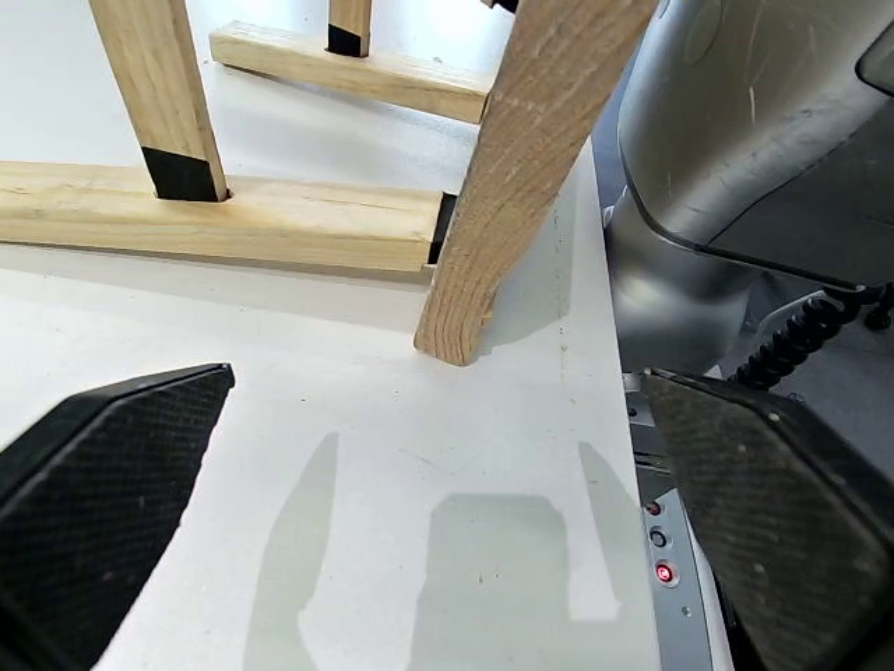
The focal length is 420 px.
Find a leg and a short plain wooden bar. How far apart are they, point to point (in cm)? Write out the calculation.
Leg: at (147, 38), depth ≈ 13.0 cm
Short plain wooden bar: at (53, 203), depth ≈ 17.0 cm
Gap in the image plane ≈ 7.6 cm
Depth gap = 17.0 - 13.0 = 4.0 cm
Straight-line distance = sqrt(gap in the image plane^2 + depth gap^2) = sqrt(7.6^2 + 4.0^2) = 8.6 cm
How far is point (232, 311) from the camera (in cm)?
17.4
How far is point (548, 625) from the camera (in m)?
0.125
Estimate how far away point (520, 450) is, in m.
0.156
